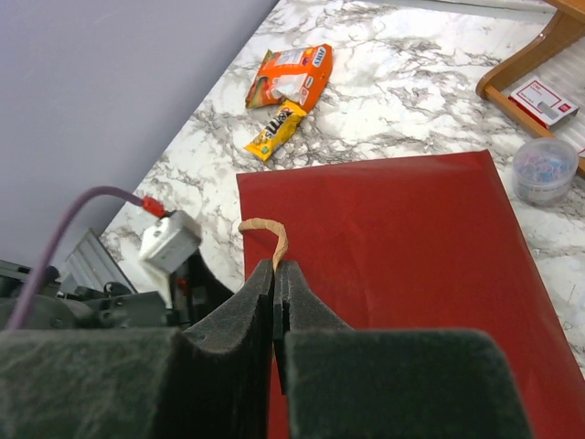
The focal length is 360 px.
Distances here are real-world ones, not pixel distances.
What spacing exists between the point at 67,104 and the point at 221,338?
75.4 cm

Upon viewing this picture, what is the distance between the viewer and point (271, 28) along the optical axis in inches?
31.10

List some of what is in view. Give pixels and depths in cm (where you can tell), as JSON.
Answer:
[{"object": "orange packet", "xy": [288, 77], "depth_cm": 64.3}, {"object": "yellow bar", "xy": [276, 128], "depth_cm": 61.3}, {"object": "small clear plastic cup", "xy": [546, 168]}]

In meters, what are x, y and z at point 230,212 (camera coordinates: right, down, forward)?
(-0.111, -0.015, 0.632)

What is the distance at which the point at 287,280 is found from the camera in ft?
0.375

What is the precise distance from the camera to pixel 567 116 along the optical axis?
0.421m

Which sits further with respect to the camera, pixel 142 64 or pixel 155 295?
pixel 142 64

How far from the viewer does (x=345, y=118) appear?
1.953ft

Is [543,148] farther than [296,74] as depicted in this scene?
No

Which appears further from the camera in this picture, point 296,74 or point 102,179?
point 102,179

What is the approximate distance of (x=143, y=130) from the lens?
0.777 meters

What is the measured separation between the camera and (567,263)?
37.9 centimetres

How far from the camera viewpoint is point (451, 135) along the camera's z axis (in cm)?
49.7

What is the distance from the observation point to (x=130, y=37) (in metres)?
0.676

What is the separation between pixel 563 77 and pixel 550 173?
0.176 meters

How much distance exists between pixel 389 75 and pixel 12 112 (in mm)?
644

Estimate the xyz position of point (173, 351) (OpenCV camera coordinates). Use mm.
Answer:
(-11, 12, 33)

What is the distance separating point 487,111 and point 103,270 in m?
0.743
